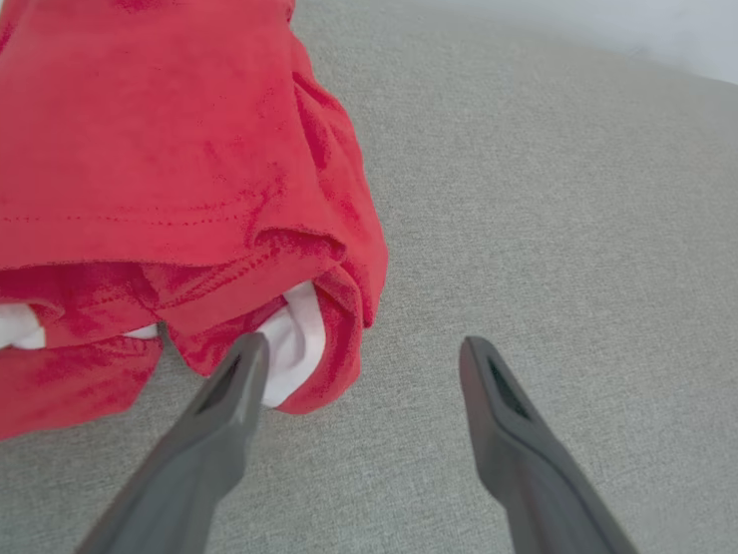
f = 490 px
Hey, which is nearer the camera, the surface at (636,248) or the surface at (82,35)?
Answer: surface at (82,35)
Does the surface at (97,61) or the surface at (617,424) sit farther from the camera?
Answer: surface at (617,424)
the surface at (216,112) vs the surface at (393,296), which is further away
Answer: surface at (393,296)
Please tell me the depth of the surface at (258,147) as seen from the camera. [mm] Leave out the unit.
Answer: 151
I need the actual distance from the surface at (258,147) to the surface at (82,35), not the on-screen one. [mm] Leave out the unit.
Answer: 59
